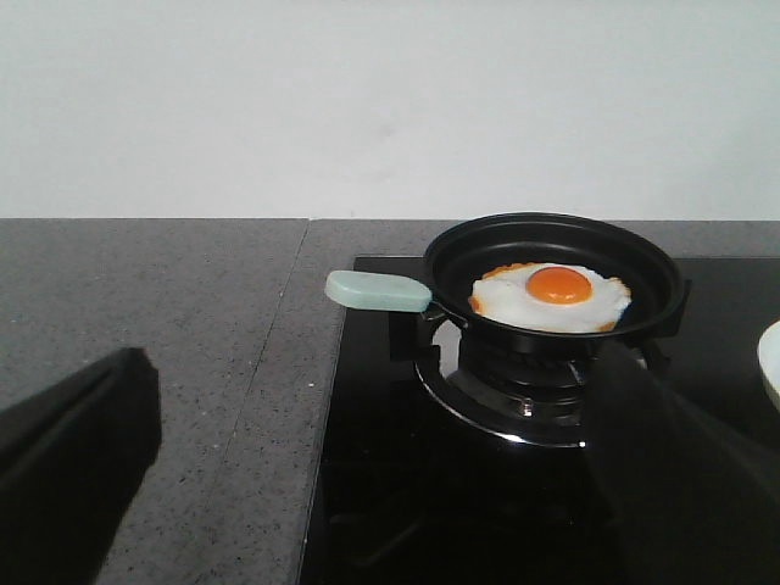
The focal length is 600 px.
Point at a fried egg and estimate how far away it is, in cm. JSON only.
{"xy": [542, 297], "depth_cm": 39.1}
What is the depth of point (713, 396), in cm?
41.4
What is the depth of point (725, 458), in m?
0.07
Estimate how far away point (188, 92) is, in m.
0.63
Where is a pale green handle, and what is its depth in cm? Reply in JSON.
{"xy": [354, 289], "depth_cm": 32.2}
